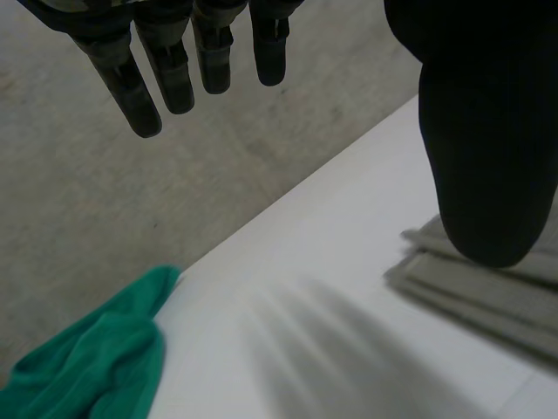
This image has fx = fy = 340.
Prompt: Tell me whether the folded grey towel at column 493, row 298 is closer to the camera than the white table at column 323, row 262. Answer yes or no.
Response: yes

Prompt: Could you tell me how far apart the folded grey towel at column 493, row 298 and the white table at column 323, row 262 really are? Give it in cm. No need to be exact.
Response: ~18 cm

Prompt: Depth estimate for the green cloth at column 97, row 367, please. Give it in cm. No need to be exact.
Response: ~36 cm

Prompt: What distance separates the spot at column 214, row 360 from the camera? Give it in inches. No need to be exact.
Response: ~13 in

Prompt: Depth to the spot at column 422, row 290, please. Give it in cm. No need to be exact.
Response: ~25 cm

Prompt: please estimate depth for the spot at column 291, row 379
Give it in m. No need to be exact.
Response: ~0.25 m

